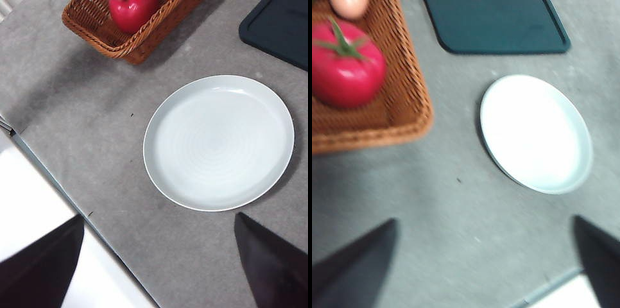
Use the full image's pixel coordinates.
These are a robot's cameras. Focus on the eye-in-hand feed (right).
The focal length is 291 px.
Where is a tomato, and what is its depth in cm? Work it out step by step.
Pixel: (341, 63)
Edge pixels: (312, 93), (368, 36)
Size in pixels = √((368 - 312)² + (93 - 36)²) = 80 px
Real size ≈ 7.8 cm
Depth = focal length × real size / size in pixels = 291 × 7.8 / 80 = 28.4 cm
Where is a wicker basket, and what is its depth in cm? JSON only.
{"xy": [414, 96], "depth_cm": 31.3}
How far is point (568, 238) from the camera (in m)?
0.396
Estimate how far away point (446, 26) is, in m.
0.444
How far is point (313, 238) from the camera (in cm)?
27.4
